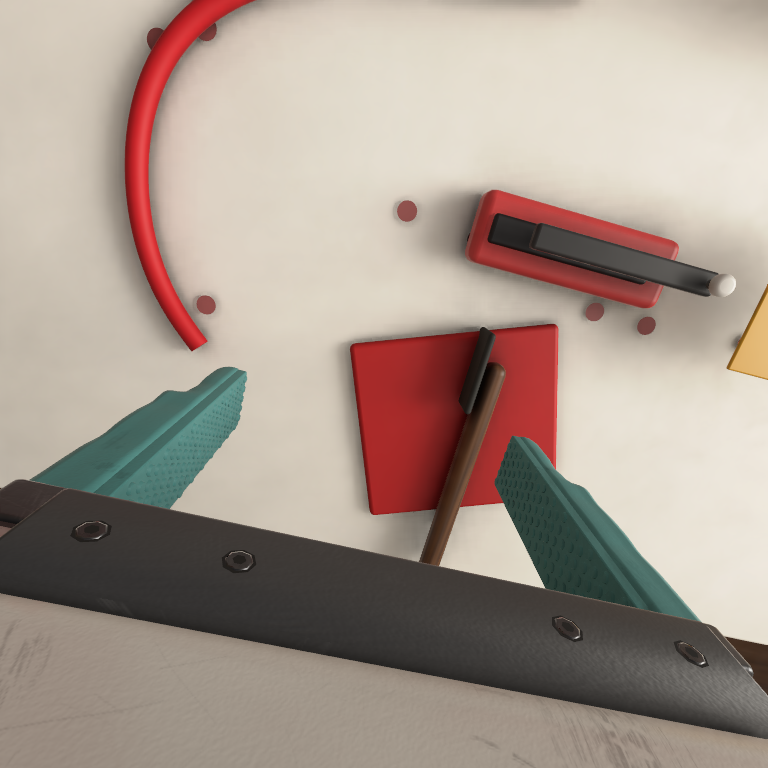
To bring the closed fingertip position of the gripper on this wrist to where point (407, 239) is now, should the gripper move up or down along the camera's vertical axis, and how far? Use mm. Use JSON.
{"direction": "up", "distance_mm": 137}

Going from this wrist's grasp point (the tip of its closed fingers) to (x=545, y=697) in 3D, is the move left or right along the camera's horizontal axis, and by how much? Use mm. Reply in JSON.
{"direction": "right", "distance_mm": 24}

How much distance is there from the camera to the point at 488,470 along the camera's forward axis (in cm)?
41.4

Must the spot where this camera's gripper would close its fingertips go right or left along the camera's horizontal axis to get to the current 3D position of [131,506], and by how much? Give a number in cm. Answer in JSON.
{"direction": "left", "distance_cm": 3.6}

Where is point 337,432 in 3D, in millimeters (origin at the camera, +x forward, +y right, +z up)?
(411, -43, -45)

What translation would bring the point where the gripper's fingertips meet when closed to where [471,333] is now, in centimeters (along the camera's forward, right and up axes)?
(19.4, 7.8, 6.2)

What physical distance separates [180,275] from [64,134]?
0.418ft

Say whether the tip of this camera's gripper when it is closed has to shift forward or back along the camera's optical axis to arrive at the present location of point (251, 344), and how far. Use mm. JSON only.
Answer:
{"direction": "forward", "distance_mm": 201}

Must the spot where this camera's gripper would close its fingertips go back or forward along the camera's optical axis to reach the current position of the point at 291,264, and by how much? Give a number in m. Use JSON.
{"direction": "forward", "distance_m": 0.182}

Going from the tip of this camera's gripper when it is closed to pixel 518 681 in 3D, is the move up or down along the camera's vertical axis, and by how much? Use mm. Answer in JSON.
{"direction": "down", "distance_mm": 19}

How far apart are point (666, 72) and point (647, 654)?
417 mm

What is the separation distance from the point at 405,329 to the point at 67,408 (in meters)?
0.312

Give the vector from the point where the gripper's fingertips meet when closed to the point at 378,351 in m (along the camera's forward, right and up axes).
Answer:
(0.195, -0.001, 0.047)

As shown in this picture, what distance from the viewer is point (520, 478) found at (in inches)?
6.59

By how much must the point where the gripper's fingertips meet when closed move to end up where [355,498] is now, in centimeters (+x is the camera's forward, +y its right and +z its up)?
(24.7, -2.4, -9.2)

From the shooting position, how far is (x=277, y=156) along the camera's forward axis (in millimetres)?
343

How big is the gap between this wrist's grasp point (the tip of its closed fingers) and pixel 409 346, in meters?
0.202

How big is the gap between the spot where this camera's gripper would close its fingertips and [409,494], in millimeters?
252

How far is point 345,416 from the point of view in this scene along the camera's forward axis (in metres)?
0.407

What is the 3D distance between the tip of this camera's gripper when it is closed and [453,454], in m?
0.239
